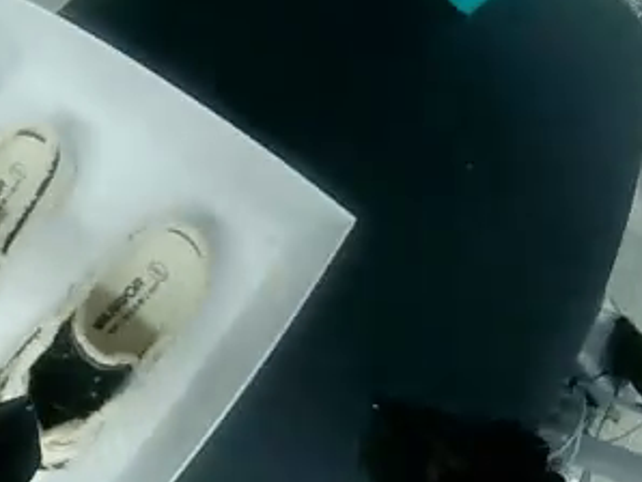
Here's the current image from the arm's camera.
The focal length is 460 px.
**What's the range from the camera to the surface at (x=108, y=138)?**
approximately 13.3 inches

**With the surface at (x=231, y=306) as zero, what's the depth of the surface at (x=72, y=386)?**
approximately -4.4 inches

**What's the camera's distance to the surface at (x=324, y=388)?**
approximately 15.4 inches

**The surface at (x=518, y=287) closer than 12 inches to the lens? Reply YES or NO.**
NO

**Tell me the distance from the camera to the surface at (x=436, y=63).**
approximately 18.1 inches

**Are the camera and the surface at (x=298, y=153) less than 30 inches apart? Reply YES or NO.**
YES

